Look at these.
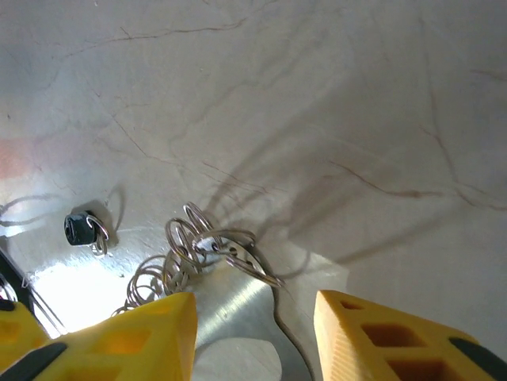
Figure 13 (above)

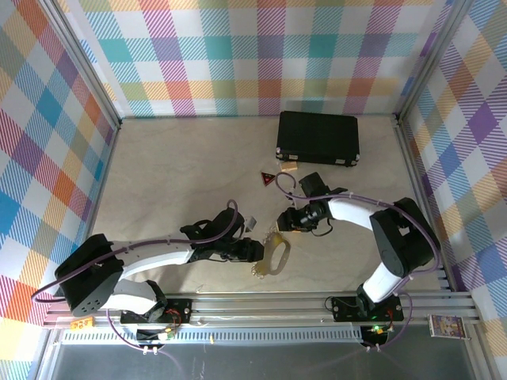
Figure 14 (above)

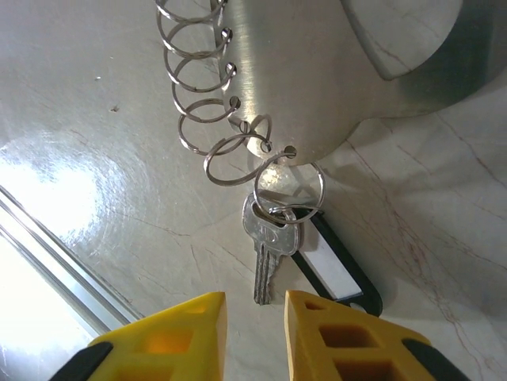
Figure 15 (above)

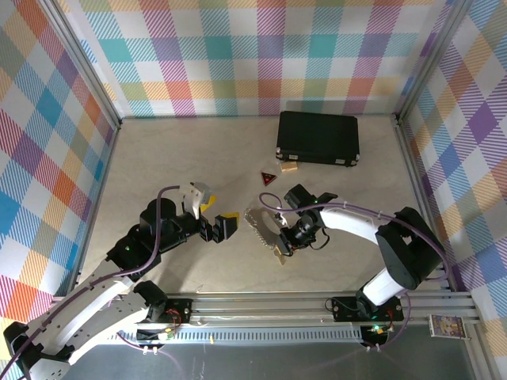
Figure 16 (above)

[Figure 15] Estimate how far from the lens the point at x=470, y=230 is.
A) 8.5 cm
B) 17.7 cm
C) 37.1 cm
A
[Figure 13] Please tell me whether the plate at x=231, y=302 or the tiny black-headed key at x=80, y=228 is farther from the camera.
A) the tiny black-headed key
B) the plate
A
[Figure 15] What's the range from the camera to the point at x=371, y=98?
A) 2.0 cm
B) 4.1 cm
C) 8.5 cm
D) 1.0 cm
C
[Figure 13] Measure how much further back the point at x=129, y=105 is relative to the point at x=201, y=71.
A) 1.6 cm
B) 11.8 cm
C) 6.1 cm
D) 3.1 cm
D
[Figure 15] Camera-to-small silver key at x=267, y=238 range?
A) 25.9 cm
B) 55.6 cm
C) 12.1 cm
C
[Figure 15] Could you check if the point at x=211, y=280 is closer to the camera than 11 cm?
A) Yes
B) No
B
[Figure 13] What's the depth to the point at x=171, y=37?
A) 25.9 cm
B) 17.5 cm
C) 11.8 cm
C
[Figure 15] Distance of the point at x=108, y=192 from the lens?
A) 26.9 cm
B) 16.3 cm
B
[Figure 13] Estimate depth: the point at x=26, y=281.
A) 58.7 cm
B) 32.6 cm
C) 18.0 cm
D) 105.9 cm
B
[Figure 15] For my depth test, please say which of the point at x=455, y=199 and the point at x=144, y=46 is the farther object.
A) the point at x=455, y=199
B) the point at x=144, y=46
B
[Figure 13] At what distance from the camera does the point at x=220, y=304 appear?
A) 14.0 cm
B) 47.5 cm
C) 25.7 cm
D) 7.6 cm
A
